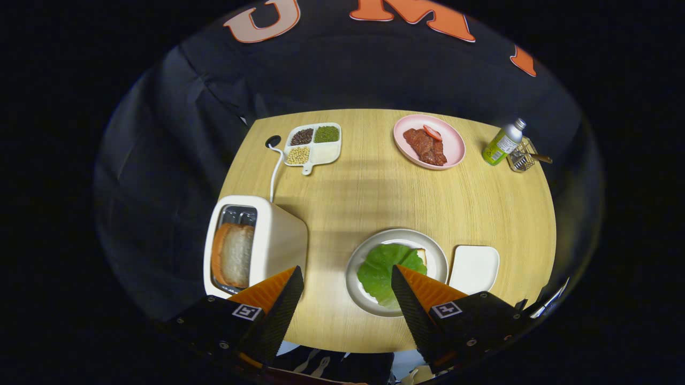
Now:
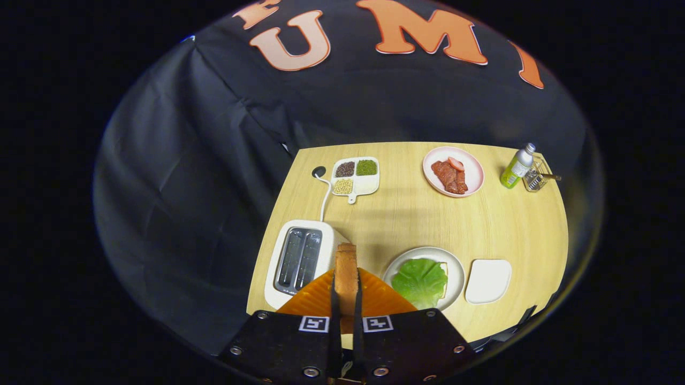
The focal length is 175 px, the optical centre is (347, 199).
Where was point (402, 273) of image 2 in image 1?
[369, 263]
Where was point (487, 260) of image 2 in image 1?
[472, 246]
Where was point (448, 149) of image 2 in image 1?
[423, 117]
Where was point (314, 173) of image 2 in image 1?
[268, 143]
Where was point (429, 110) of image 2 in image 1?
[404, 77]
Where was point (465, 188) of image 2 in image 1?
[444, 160]
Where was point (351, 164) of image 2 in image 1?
[309, 131]
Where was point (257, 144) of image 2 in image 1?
[213, 118]
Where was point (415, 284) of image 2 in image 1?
[386, 276]
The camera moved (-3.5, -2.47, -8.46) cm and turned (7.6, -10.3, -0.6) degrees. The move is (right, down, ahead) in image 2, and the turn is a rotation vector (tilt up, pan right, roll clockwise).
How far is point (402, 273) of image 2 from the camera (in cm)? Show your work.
In image 1: (369, 263)
Lens distortion: too large to triangulate
Depth ≈ 35.9 cm
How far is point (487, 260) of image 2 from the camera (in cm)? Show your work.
In image 1: (472, 246)
Lens distortion: too large to triangulate
Depth ≈ 31.9 cm
